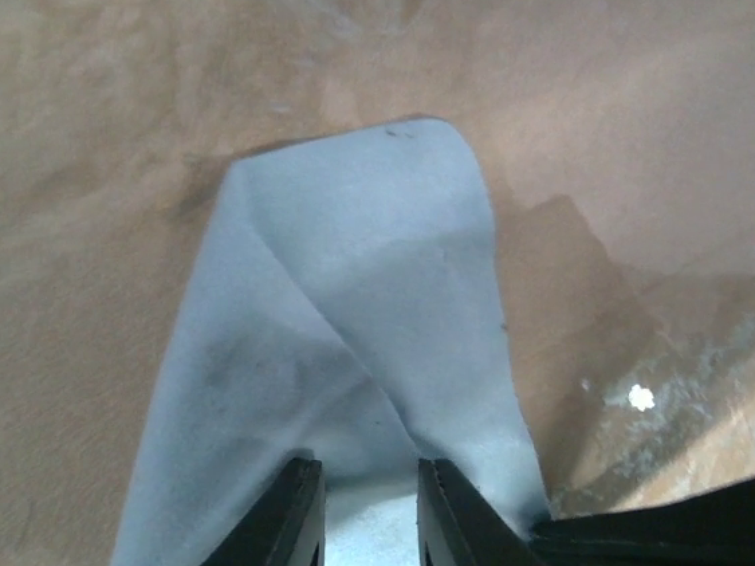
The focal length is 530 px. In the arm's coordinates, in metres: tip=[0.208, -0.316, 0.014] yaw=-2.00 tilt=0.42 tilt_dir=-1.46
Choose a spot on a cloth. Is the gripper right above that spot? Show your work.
Cloth: at (339, 333)
Going straight down, the gripper lands at: (363, 474)
Offset right in the image ≈ -0.003 m
Offset up in the image ≈ 0.028 m
Image right, in the arm's axes = (cos(yaw), sin(yaw)) = (cos(-2.00), sin(-2.00)) = (-0.416, -0.909)
Image up, in the arm's axes = (-sin(yaw), cos(yaw)) = (0.909, -0.416)
Move = offset right × image right + offset up × image up = -0.003 × (-0.416, -0.909) + 0.028 × (0.909, -0.416) = (0.027, -0.009) m
New position = tip + move = (0.208, -0.316) + (0.027, -0.009) = (0.235, -0.325) m
Distance to move = √(0.027² + (-0.009)²) = 0.028 m
Lined up (within 0.02 m)? 0.028 ≥ 0.02, so no
